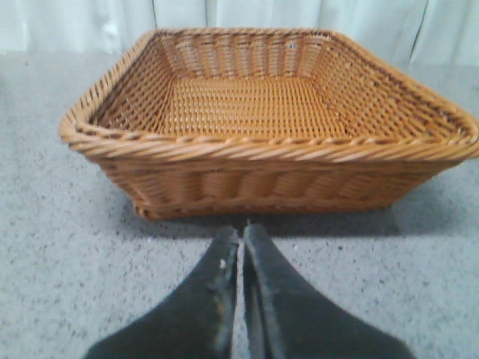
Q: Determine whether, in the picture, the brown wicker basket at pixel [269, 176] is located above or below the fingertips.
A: Above.
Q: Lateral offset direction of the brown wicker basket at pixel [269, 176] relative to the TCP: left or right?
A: Right.
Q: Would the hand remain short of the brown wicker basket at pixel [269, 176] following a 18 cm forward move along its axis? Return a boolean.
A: False
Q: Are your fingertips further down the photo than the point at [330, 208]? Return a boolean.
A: True.
